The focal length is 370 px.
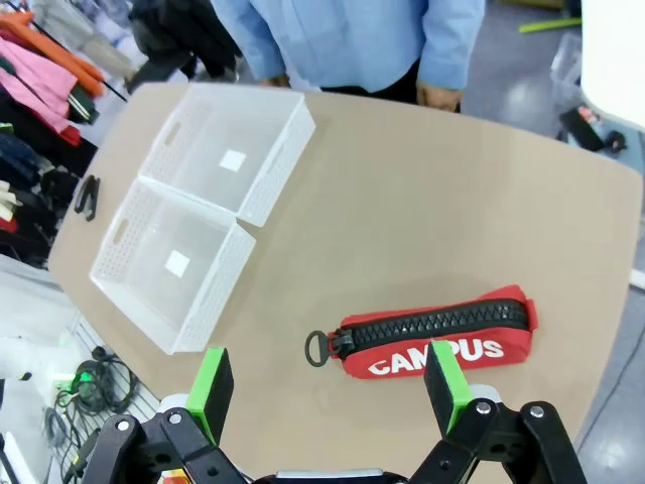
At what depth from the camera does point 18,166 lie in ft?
4.532

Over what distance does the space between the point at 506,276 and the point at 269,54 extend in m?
0.571

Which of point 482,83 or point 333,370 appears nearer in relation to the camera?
point 333,370

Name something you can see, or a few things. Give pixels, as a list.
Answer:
- pouch [434,334]

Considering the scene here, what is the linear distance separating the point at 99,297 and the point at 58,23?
280.6 cm

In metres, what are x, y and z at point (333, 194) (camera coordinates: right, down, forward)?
(0.015, -0.081, 0.532)

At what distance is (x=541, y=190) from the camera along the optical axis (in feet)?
1.354

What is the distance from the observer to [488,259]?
417 mm

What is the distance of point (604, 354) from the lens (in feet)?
1.057

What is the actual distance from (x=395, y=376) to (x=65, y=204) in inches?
129.45

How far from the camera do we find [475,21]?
45.7 centimetres

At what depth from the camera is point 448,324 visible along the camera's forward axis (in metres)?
0.319

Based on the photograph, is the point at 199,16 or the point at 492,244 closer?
the point at 492,244

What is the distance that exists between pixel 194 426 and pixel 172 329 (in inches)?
20.58

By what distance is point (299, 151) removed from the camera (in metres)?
0.569

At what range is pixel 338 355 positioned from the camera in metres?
0.379

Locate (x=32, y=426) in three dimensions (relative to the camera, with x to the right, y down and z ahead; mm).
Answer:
(-1816, 1101, 1569)
